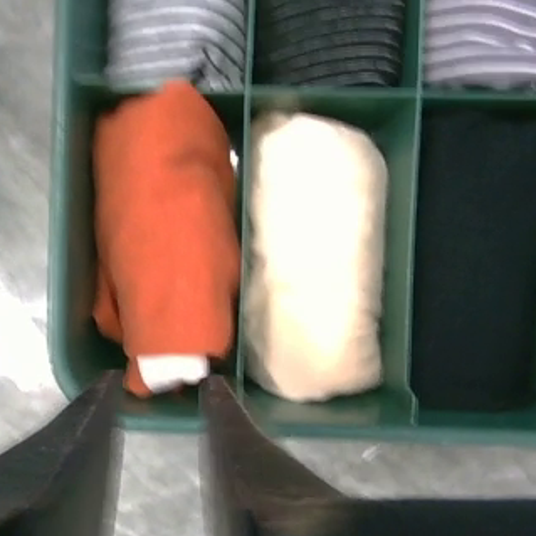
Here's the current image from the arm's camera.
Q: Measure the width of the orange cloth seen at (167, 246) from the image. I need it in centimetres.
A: About 5.1 cm across.
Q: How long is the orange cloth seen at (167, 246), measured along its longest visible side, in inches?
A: About 3.7 in.
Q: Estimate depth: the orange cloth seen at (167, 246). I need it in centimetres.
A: 22.6 cm or so.
